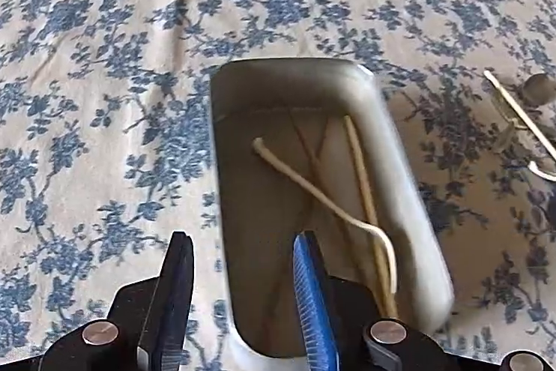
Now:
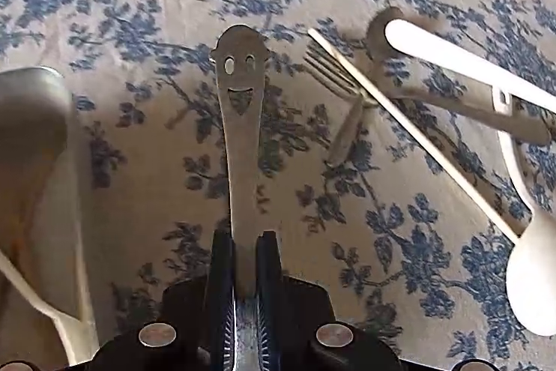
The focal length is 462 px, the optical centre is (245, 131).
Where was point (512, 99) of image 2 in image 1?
out of view
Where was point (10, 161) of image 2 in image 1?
[295, 125]
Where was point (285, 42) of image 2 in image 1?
[468, 78]
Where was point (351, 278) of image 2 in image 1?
[521, 228]
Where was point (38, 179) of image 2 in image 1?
[321, 141]
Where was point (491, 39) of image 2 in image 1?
out of view
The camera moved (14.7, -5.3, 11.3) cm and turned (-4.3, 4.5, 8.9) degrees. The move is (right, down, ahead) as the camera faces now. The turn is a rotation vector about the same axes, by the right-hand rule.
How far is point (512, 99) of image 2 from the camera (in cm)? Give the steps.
In image 1: out of view, so can't triangulate
Depth ~ 29.2 cm
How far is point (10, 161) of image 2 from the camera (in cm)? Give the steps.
In image 1: (295, 125)
Lens distortion: too large to triangulate
Depth ~ 24.8 cm
